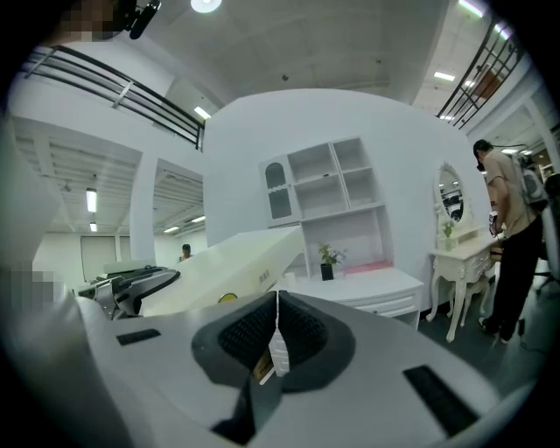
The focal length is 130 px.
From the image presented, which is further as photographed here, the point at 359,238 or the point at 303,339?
the point at 359,238

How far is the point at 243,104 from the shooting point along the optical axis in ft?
5.600

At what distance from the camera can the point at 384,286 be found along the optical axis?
1.894ft

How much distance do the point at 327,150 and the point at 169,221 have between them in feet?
16.364

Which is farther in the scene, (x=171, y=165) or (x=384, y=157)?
(x=171, y=165)

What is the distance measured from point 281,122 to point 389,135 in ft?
4.167

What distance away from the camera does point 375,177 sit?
2.852 ft

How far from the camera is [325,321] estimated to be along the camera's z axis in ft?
0.200

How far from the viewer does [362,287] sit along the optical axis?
64.9 centimetres

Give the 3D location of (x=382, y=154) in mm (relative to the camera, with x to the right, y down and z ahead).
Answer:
(1024, -697, 1020)

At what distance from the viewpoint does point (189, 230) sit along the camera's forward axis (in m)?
4.155

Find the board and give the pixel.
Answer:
(218,266)

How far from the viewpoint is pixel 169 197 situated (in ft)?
7.689

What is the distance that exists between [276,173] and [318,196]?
45.2 cm

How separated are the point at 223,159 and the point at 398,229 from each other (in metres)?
2.230

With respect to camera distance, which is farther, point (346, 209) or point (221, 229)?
point (221, 229)

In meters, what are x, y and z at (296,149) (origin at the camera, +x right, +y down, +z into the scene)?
(0.182, -0.829, 1.328)

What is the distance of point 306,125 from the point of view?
1312mm
